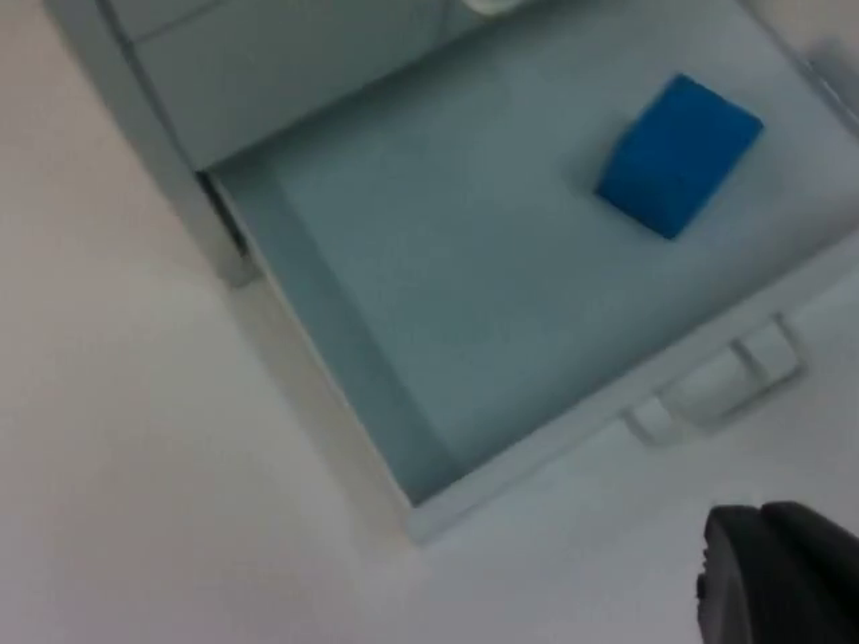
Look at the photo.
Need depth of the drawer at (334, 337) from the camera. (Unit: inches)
It's about 15.9 inches away.
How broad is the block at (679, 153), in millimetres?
49 millimetres
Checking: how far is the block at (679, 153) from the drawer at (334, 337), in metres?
My estimate is 0.185 metres.
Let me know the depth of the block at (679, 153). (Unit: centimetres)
Looks like 38.6 centimetres.
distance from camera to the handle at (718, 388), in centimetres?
Around 39.1 centimetres.
